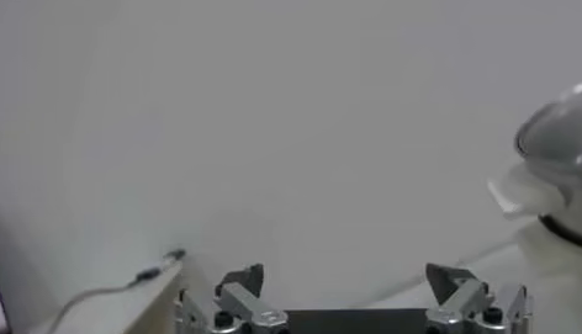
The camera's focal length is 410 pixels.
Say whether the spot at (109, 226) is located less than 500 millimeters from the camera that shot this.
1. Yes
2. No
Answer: 2. No
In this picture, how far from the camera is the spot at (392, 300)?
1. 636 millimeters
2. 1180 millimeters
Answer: 1. 636 millimeters
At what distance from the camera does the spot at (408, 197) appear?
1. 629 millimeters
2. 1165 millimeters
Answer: 1. 629 millimeters
